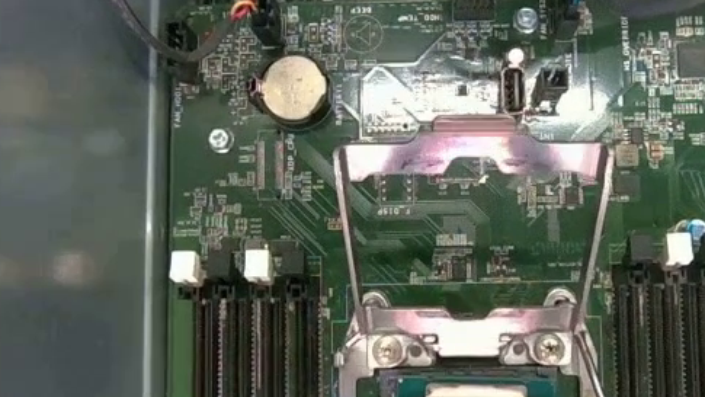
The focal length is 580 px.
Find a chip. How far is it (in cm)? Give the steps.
Position in the image: (694, 53)
Edges: (695, 41), (695, 79)
Size in pixels = 79 - 41 = 38 px
Physical size ≈ 1.2 cm
Depth = focal length · physical size / size in pixels = 580 · 1.2 / 38 = 18.3 cm
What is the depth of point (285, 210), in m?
0.175
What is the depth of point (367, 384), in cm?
17.0
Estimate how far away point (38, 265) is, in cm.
12.3
